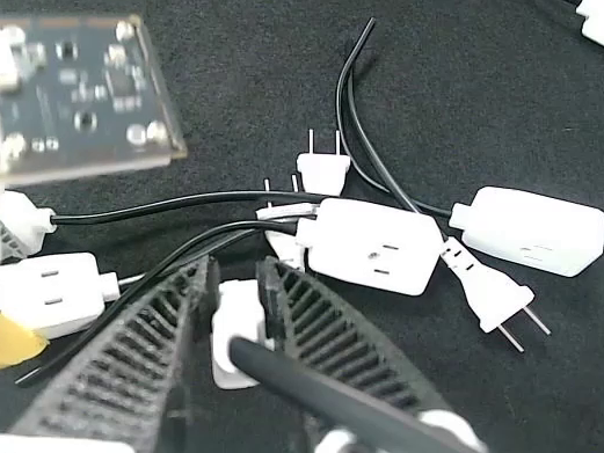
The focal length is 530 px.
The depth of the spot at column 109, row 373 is 90 mm.
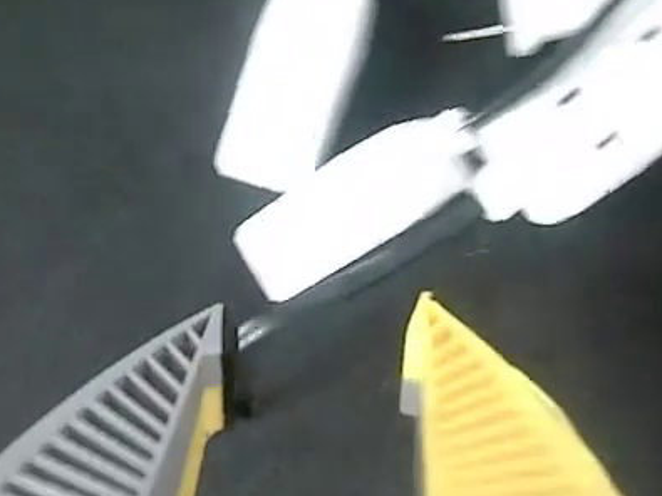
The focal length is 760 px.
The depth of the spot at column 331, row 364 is 200 mm.
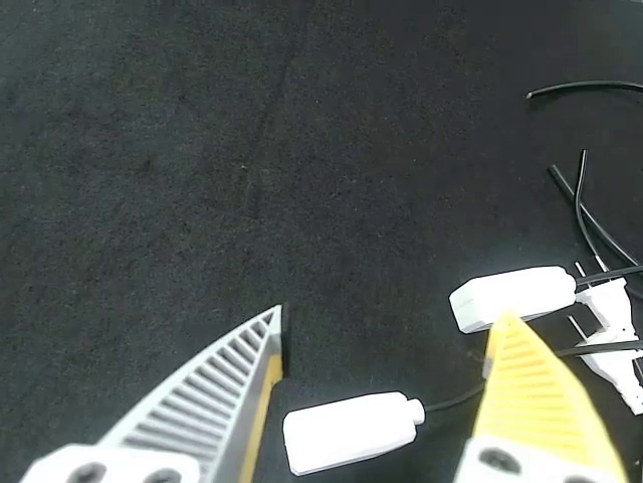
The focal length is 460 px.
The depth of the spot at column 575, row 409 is 97 mm.
